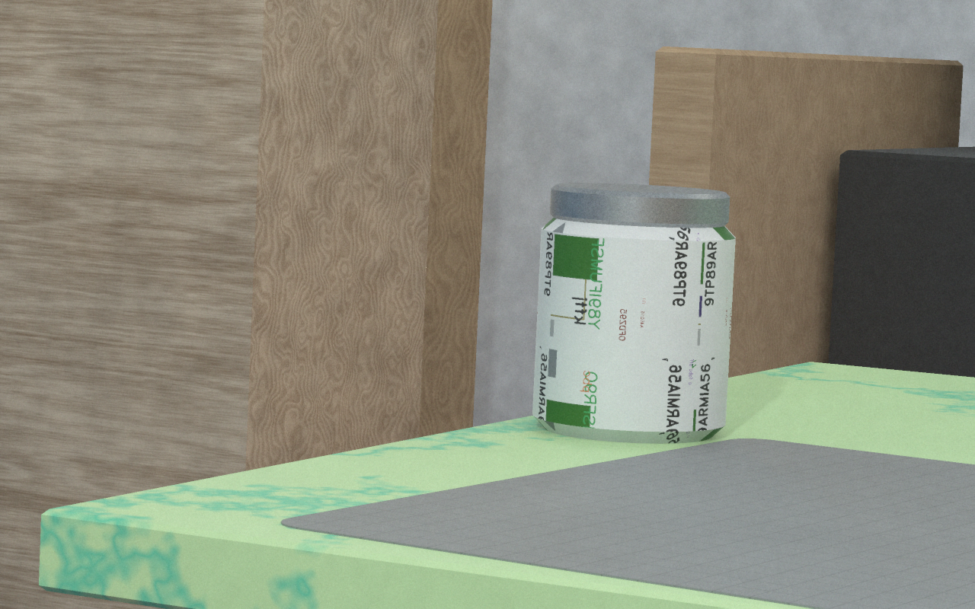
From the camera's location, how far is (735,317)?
224.1cm

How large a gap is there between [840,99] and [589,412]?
43.67 inches

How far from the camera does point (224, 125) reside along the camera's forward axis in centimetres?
248.0

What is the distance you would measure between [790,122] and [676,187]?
0.936 metres

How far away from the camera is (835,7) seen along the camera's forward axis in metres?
4.005

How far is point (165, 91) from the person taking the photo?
2505 mm

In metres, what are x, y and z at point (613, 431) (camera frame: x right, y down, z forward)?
(0.055, 0.055, 1.328)

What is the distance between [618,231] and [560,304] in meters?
0.043

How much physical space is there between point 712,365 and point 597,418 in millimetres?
57

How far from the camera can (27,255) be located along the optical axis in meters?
2.578

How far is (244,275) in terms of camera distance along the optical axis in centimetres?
248.0

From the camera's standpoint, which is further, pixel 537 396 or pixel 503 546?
pixel 537 396

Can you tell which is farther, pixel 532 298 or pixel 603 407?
pixel 532 298

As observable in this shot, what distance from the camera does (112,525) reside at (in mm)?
1064

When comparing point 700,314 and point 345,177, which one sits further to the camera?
point 345,177

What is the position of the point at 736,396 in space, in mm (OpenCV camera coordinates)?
(125, 46, 1531)

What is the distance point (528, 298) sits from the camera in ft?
12.637
